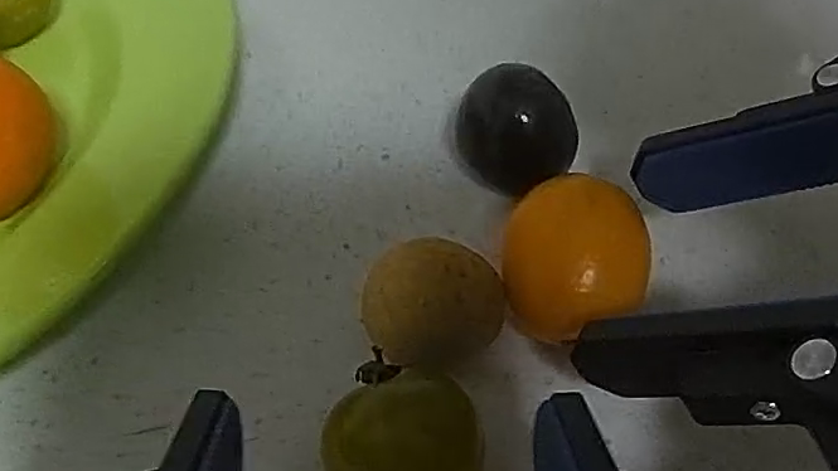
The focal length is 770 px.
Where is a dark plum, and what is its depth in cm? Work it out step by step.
Pixel: (519, 129)
Opposite edges: (456, 160), (567, 98)
Size in the image = √((567 - 456)² + (160 - 98)²) = 127 px
Real size ≈ 3.0 cm
Depth = focal length × real size / size in the image = 770 × 3.0 / 127 = 18.2 cm
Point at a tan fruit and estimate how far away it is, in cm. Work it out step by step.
Pixel: (431, 305)
Opposite edges: (361, 304), (507, 304)
Size in the image = 507 - 361 = 146 px
Real size ≈ 2.8 cm
Depth = focal length × real size / size in the image = 770 × 2.8 / 146 = 14.8 cm
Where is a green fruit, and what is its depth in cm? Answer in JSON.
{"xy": [403, 452], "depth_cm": 11.9}
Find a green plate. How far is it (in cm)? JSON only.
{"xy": [145, 166], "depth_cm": 16.4}
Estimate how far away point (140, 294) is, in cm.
16.4
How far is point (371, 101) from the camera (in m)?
0.204
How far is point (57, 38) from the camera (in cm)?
21.3
